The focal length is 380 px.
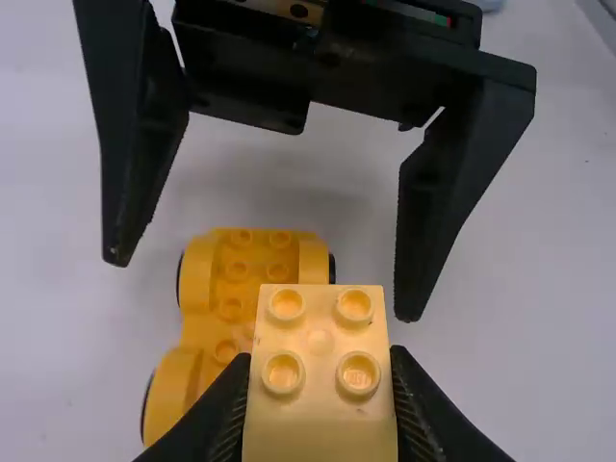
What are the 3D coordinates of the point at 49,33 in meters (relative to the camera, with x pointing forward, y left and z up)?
(0.288, 0.206, 0.156)

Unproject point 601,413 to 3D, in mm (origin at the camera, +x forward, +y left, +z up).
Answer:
(149, -114, -71)

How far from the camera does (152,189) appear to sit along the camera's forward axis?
13.0cm

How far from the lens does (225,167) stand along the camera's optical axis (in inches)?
8.47

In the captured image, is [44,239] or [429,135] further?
[44,239]

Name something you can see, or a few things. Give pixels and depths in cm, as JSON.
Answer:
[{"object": "four-stud block", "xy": [320, 376], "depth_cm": 8.2}]

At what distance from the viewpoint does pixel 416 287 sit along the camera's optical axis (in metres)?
0.12

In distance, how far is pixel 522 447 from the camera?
139 mm

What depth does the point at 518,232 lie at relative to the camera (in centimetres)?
20.3

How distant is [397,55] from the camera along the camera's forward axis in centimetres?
11.3

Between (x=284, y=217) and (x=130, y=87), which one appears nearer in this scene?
(x=130, y=87)

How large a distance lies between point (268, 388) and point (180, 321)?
10.0 centimetres

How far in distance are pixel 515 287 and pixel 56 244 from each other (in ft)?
0.72

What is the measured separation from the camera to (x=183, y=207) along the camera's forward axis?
0.641ft

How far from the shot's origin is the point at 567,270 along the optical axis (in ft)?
0.62

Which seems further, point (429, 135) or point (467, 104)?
point (429, 135)

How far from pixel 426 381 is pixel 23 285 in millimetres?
174

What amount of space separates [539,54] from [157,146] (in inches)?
13.68
